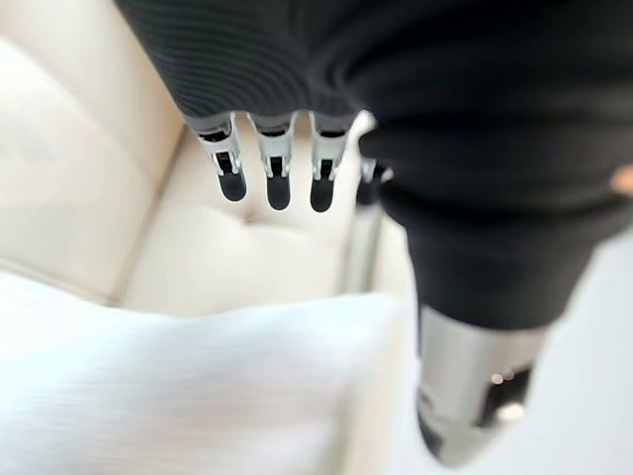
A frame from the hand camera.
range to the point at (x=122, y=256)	455 millimetres.
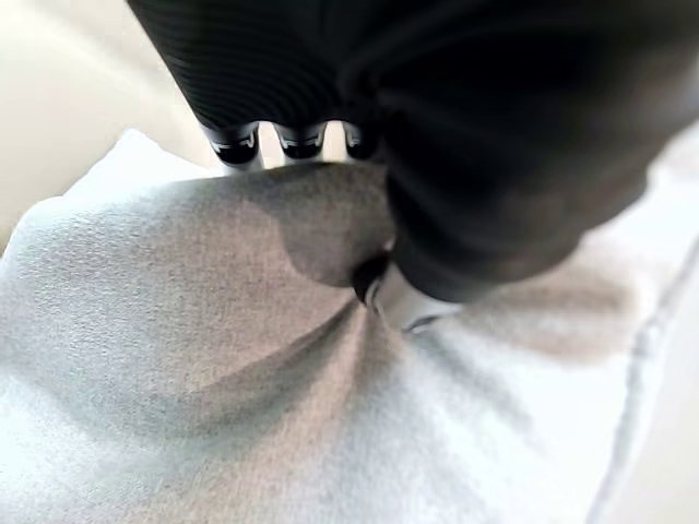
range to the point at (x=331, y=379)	132 millimetres.
